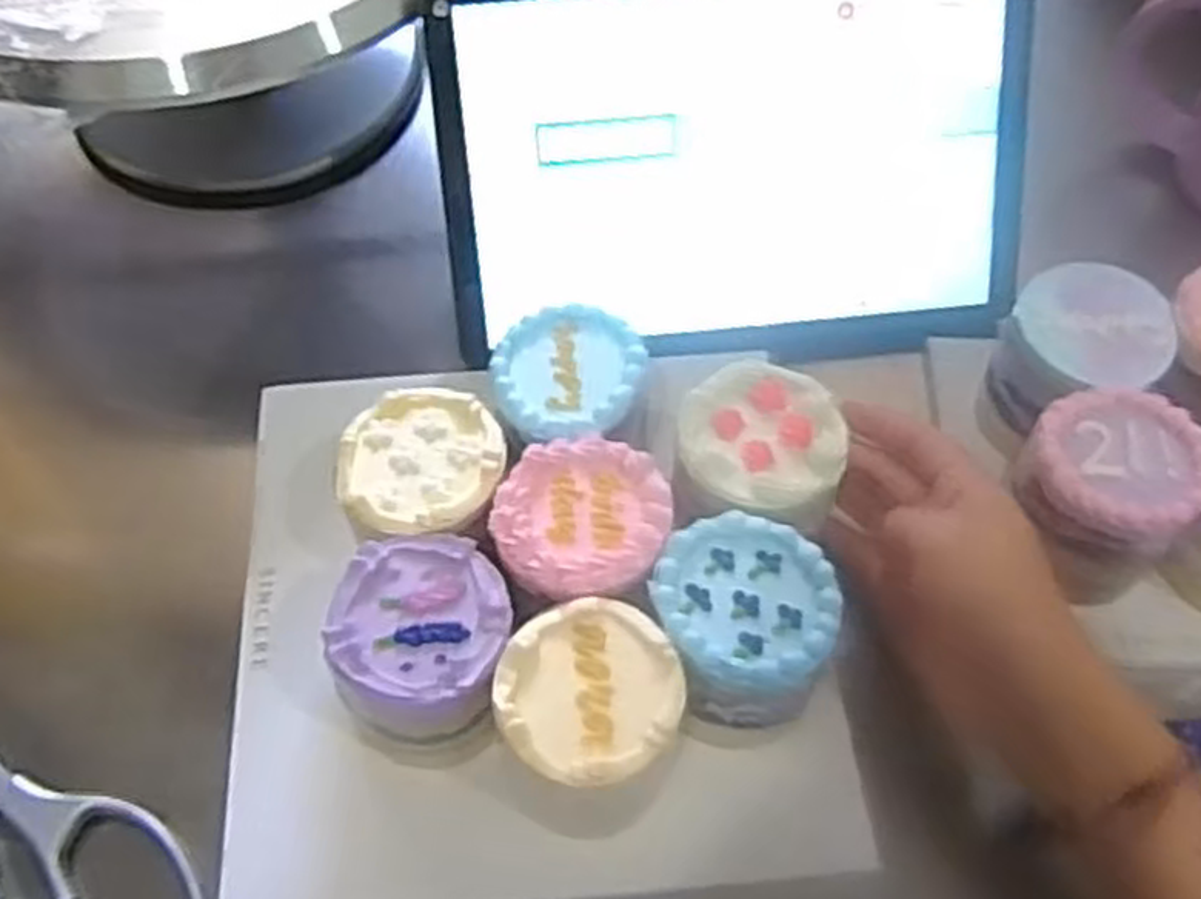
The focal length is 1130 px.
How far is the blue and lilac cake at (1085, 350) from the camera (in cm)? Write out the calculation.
Edge pixels: (977, 403), (1172, 310)
Actual size ≈ 8.5 cm
Size in pixels = √((1172 - 977)² + (403 - 310)²) = 216 px
Depth = focal length · actual size / size in pixels = 1130 · 8.5 / 216 = 44.5 cm
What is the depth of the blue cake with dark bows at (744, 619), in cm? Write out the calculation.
Edge pixels: (744, 512), (746, 727)
Actual size ≈ 7.0 cm
Size in pixels = √((746 - 744)² + (727 - 512)²) = 215 px
Depth = focal length · actual size / size in pixels = 1130 · 7.0 / 215 = 36.8 cm
